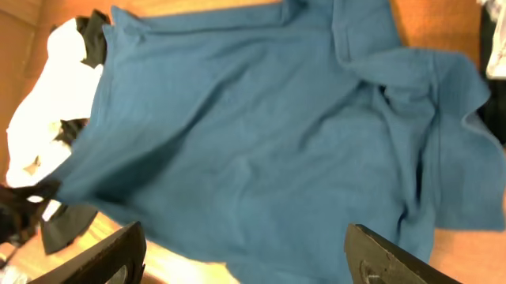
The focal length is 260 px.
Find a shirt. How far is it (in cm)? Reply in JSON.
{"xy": [261, 134], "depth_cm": 40.5}
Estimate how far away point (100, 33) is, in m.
0.595
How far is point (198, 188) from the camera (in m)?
0.445
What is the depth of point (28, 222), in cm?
39.6
